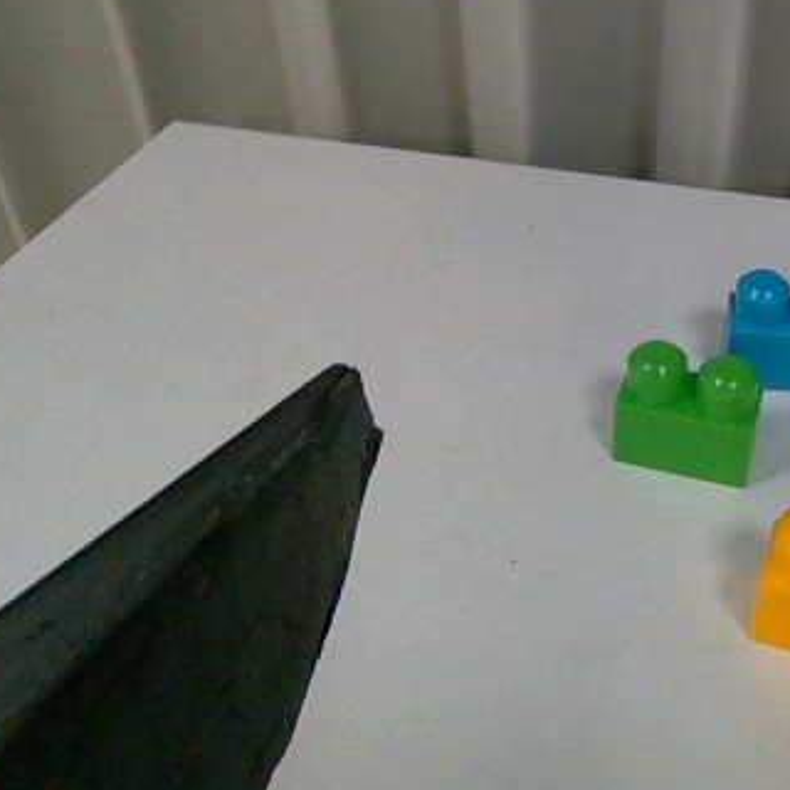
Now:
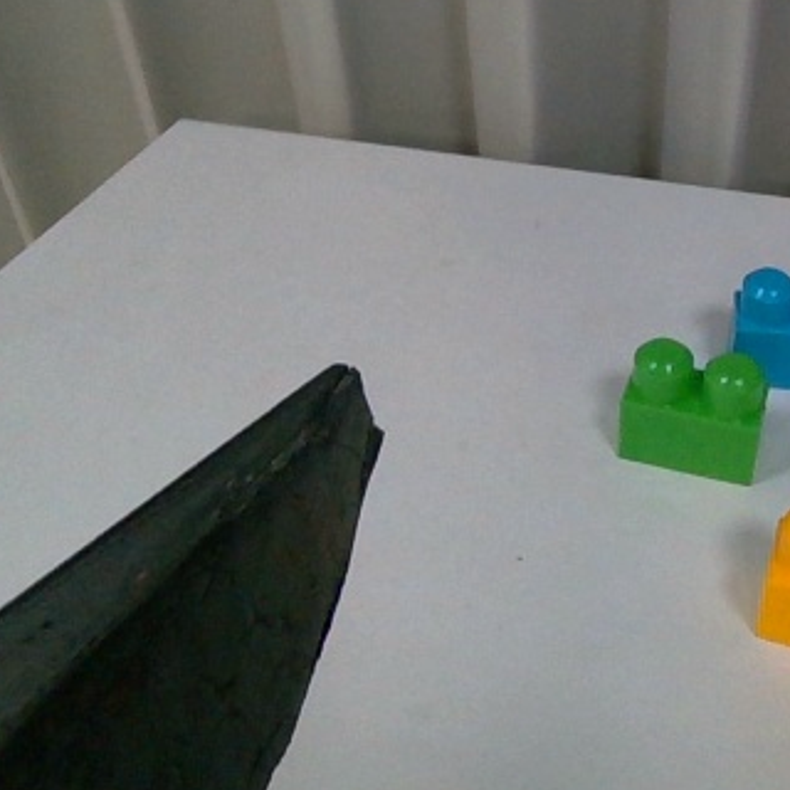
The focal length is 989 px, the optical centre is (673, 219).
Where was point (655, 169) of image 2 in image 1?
[650, 170]
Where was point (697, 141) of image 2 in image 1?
[692, 142]
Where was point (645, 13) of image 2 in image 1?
[639, 14]
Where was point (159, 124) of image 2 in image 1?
[152, 126]
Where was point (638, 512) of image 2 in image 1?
[632, 514]
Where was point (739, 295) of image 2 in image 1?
[733, 296]
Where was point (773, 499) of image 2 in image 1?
[768, 502]
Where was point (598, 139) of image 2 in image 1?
[593, 140]
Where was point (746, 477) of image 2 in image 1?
[741, 479]
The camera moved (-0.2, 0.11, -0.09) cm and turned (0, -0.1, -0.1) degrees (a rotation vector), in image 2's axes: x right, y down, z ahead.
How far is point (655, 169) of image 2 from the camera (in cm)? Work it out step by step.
In image 1: (650, 170)
Lens distortion: small
Without the rotation = (650, 170) rotated by (0, 0.1, 0.1) degrees = (652, 170)
Shift in x = 652 - 655 = -3 px, too small to triangulate
Estimated depth ≈ 74.6 cm
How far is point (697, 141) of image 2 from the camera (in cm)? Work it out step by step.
In image 1: (692, 142)
Lens distortion: small
Without the rotation = (692, 142) rotated by (0, 0.1, 0.1) degrees = (694, 142)
Shift in x = 694 - 697 = -3 px, too small to triangulate
Estimated depth ≈ 70.2 cm
